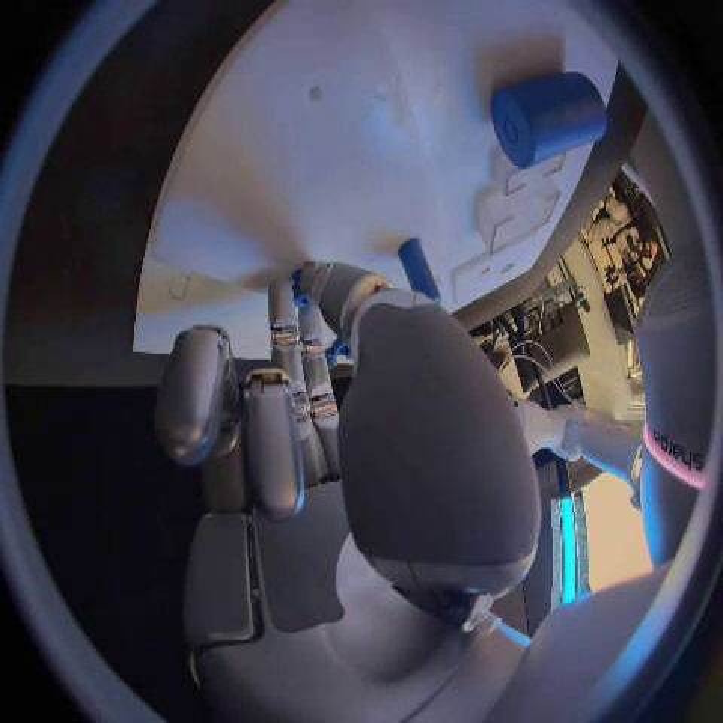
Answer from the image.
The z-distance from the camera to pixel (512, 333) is 0.690 meters.
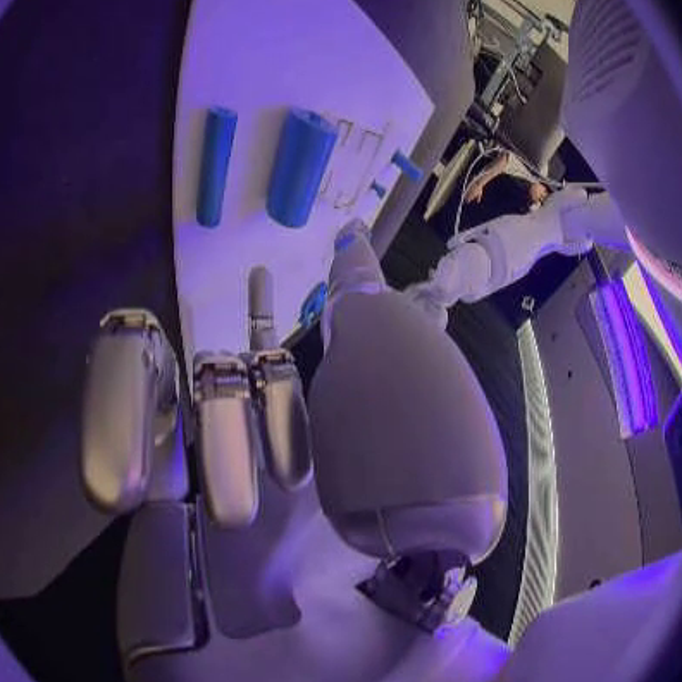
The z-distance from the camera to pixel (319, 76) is 0.105 meters.
